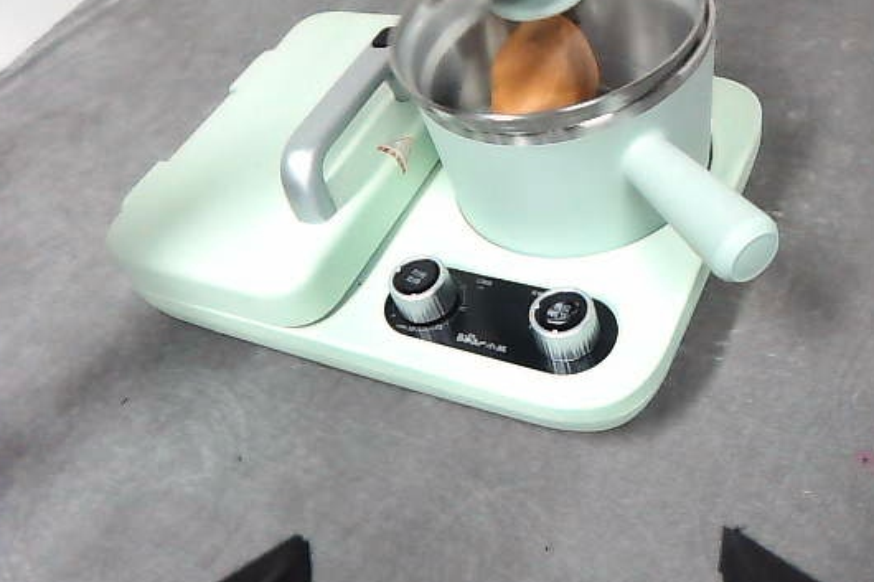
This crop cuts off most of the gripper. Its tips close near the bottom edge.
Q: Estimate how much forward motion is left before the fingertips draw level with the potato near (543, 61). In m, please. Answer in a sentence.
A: The approach-axis offset between the TCP and the potato near (543, 61) is 0.301 metres.
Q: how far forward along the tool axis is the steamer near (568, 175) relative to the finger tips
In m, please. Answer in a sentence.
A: Moving straight along its axis, the tool tip reaches the level of the steamer near (568, 175) after 0.265 metres.
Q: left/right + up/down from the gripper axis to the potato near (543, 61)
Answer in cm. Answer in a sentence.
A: The in-plane displacement from the gripper axis to the potato near (543, 61) amounts to 1.4 centimetres right and 8.6 centimetres up.
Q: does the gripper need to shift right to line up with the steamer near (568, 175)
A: yes
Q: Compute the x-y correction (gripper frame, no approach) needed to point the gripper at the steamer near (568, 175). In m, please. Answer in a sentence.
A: The sideways and vertical offset from the gripper's axis to the steamer near (568, 175) is 0.025 metres right and 0.034 metres up.
